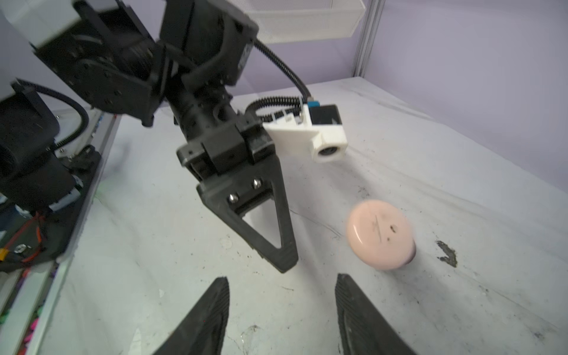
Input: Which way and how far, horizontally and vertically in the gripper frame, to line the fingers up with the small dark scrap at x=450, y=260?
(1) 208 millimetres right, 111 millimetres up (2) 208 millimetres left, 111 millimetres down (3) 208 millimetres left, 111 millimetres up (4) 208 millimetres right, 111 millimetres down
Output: (4) 208 millimetres right, 111 millimetres down
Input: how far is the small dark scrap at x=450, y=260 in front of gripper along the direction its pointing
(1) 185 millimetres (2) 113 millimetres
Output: (2) 113 millimetres
